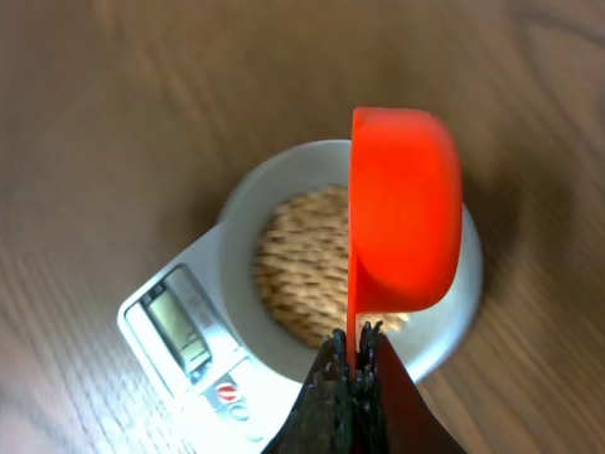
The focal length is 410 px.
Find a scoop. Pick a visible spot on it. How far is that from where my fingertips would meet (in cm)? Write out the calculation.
Where the fingertips would meet: at (343, 375), depth: about 9.5 cm
Scoop: at (405, 188), depth: about 9.1 cm
Ahead = object depth - fingertip depth = 9.1 - 9.5 = -0.4 cm
Right of the fingertips: about 1.4 cm
Down from the fingertips: about -4.3 cm
Distance = sqrt(ahead^2 + right^2 + down^2) = sqrt((-0.4)^2 + 1.4^2 + (-4.3)^2) = 4.5 cm
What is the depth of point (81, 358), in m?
0.278
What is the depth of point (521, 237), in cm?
27.0
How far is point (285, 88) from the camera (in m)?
0.304
